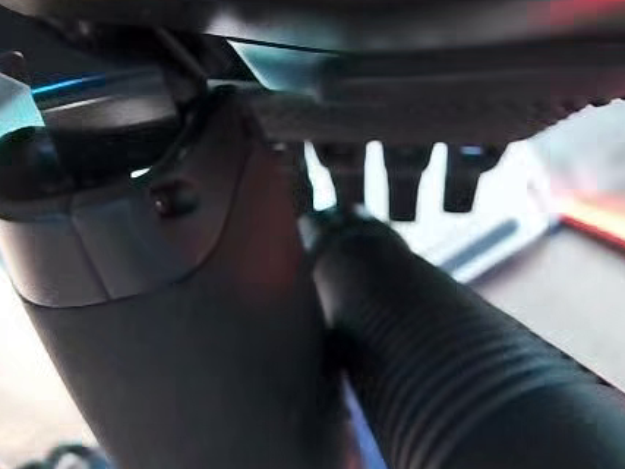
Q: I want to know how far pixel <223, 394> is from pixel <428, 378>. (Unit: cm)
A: 3.2
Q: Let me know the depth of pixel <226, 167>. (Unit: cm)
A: 6.6
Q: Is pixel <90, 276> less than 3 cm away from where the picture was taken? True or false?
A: False.
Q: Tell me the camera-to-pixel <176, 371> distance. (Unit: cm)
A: 6.6
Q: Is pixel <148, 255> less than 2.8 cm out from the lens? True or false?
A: False.
